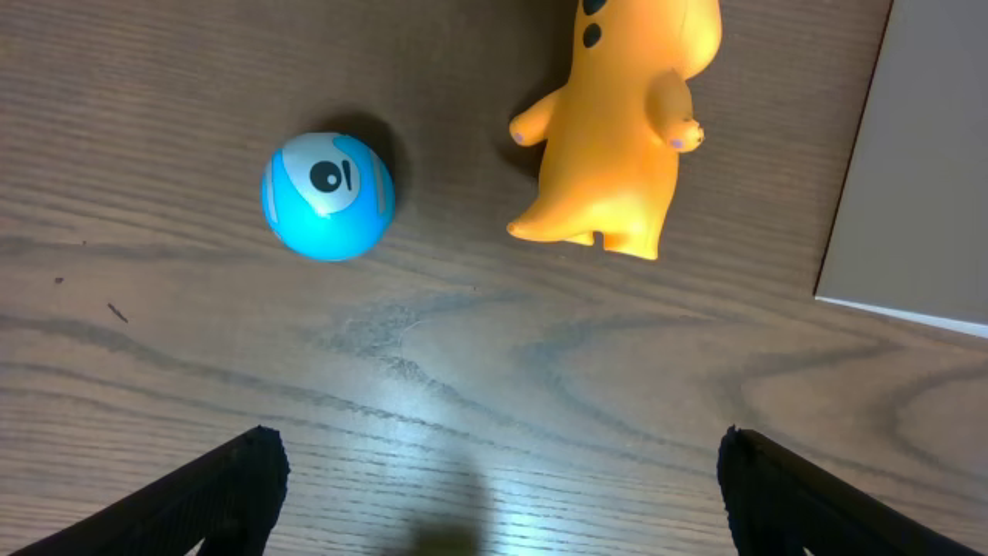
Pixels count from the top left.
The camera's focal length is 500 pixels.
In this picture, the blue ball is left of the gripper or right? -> left
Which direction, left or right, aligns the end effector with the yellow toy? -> right
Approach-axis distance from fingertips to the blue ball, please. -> about 13.2 centimetres
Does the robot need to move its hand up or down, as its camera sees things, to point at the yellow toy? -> up
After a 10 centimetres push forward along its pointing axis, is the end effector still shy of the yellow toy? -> yes
